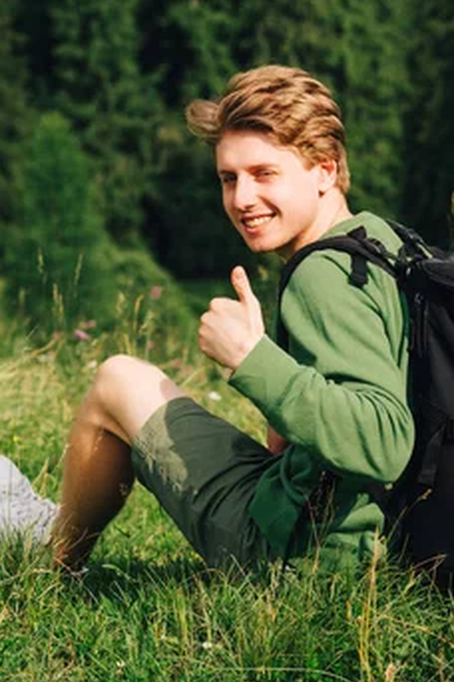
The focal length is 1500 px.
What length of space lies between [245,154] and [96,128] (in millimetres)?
38158

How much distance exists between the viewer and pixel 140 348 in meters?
7.70

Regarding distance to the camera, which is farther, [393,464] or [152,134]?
[152,134]

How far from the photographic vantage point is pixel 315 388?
9.60ft

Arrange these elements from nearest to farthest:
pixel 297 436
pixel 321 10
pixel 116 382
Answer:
pixel 297 436 < pixel 116 382 < pixel 321 10

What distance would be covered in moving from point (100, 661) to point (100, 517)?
0.60 m

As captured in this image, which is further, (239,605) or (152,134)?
(152,134)

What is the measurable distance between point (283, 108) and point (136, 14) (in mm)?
42355

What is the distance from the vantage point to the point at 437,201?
3635cm

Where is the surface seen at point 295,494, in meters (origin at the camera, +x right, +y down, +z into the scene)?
(0.15, 0.33, 3.21)

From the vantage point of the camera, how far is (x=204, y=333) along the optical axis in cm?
306

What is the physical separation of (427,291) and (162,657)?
3.10 ft

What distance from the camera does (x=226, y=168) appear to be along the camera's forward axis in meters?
3.39

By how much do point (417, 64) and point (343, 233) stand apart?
37.0 m

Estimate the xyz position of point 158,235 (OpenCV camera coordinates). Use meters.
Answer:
(-1.97, -3.03, 43.03)

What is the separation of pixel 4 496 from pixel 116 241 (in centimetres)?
3692

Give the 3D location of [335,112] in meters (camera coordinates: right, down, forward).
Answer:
(0.25, -0.53, 3.47)

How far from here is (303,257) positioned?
3156mm

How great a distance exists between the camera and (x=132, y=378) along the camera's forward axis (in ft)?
11.6

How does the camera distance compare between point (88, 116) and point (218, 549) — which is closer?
point (218, 549)

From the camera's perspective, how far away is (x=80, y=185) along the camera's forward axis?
2850 centimetres

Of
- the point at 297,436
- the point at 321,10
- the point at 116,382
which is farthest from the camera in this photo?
the point at 321,10

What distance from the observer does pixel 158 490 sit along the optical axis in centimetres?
348
